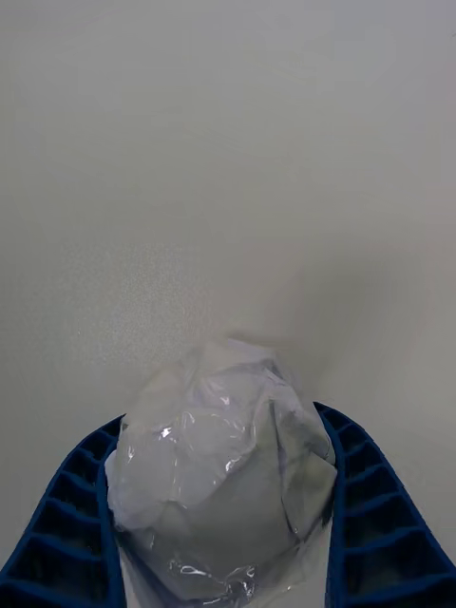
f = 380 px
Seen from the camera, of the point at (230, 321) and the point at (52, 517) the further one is the point at (230, 321).
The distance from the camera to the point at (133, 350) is 153 mm.
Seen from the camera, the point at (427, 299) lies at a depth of 156 mm.
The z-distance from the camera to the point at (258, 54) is 164 mm.
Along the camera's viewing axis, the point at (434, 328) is 155 mm out.
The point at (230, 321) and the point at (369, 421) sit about 70 mm from each other.
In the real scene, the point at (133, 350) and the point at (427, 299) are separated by 124 mm, point to point.
